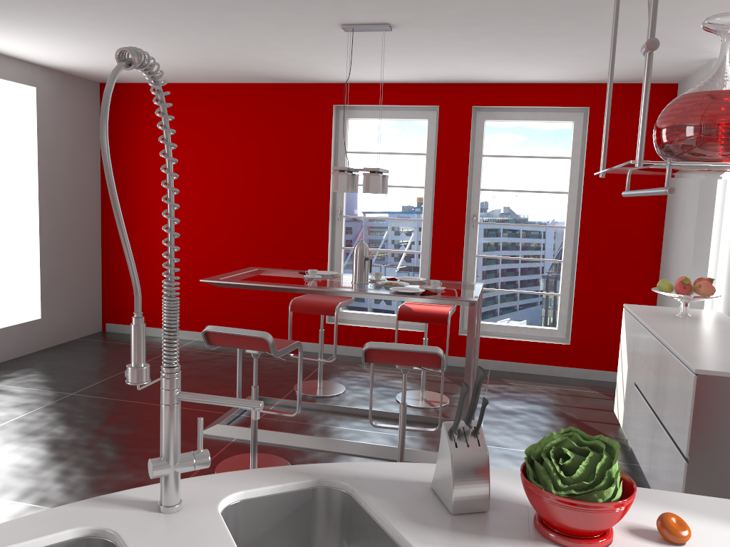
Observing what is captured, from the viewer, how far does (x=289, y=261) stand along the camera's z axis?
623cm

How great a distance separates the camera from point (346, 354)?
6.18 metres

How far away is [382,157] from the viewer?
604 centimetres

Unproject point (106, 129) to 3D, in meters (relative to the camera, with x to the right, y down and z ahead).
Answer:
(-0.43, -0.24, 1.04)

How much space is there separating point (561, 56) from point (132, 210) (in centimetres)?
442

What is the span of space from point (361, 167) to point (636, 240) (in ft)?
8.43

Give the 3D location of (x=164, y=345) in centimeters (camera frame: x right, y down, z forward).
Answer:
(-41, 15, 129)

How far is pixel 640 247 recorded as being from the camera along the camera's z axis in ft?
18.0

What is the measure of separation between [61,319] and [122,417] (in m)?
2.37

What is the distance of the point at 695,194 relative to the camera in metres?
4.57

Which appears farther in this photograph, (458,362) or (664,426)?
(458,362)

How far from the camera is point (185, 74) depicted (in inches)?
229

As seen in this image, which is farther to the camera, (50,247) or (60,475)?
(50,247)

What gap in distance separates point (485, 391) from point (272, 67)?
3.24 metres

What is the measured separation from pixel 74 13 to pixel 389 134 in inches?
116

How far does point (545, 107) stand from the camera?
557 cm

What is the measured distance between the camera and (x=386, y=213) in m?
6.09

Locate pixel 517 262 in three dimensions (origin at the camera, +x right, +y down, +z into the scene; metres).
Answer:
(1.41, -0.10, 5.86)

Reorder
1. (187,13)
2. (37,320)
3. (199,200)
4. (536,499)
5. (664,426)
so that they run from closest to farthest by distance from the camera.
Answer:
(536,499) → (664,426) → (187,13) → (37,320) → (199,200)

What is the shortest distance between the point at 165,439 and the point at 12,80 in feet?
17.1

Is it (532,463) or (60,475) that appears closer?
(532,463)

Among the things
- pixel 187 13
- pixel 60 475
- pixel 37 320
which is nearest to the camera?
pixel 60 475

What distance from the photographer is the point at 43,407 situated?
4420 millimetres
